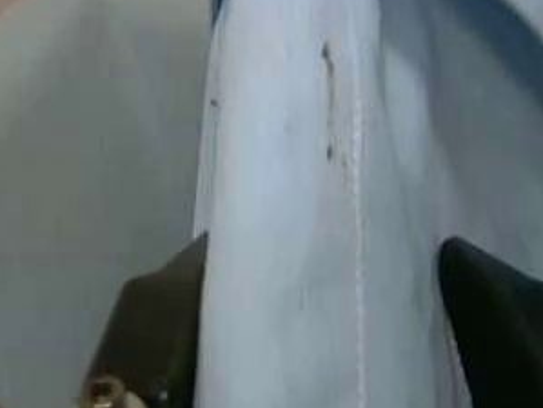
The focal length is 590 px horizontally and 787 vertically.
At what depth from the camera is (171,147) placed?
31.48 inches

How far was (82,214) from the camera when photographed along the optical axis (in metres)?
0.696

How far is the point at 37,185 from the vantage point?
0.644 m

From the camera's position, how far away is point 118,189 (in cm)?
75.3

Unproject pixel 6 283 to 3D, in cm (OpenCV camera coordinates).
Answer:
(-27.1, 6.2, 59.8)

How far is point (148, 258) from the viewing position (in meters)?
0.784

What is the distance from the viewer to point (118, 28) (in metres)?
0.760

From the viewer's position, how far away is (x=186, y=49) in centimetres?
74.7

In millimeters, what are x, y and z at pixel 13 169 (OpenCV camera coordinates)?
(-269, -26, 622)

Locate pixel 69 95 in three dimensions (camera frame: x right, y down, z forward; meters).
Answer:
(-0.234, -0.093, 0.698)

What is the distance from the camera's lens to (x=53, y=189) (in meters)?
0.662

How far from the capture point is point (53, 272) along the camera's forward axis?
0.651 metres
